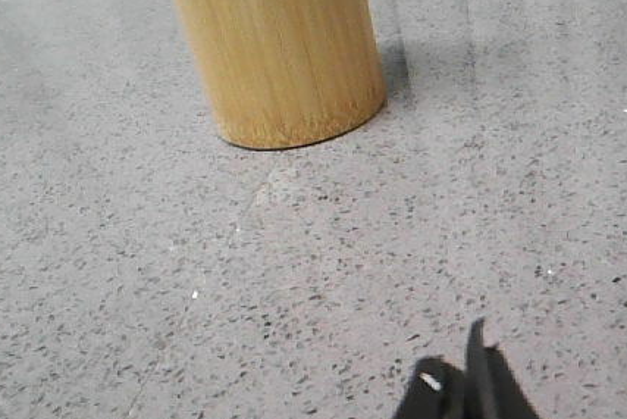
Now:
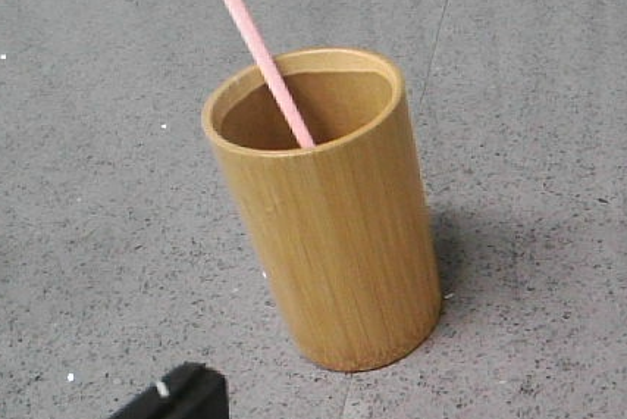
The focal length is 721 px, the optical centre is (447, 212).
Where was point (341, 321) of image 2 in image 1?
[264, 67]
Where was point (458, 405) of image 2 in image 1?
[395, 161]
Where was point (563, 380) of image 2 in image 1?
[510, 135]
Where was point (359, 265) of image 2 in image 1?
out of view
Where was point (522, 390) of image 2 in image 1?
[465, 146]
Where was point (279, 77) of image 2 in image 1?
out of view
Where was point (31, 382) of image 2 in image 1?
out of view
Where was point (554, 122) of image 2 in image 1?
out of view
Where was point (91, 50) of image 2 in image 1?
out of view
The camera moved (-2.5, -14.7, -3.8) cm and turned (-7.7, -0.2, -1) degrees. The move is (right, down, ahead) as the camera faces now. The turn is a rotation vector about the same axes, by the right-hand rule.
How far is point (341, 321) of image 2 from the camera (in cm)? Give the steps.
In image 1: (264, 67)
Lens distortion: small
Without the rotation = (264, 67) rotated by (7.7, 0.2, 1) degrees = (263, -40)
Parallax in y = -40 - 321 = -361 px
Pixels from centre = -40 - 212 = -252 px
Depth = (focal length · move down - pixels from centre · move ahead) / parallax = (721 · (-14.7) - (-252) · (-3.8)) / (-361) = (-10598.7 - 957.6) / (-361) = -11556.3 / (-361) = 32.0 cm
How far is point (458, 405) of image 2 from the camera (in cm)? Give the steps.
In image 1: (395, 161)
Lens distortion: small
Without the rotation = (395, 161) rotated by (7.7, 0.2, 1) degrees = (398, 61)
Parallax in y = 61 - 405 = -344 px
Pixels from centre = 61 - 212 = -151 px
Depth = (focal length · move down - pixels from centre · move ahead) / parallax = (721 · (-14.7) - (-151) · (-3.8)) / (-344) = (-10598.7 - 573.8) / (-344) = -11172.5 / (-344) = 32.5 cm
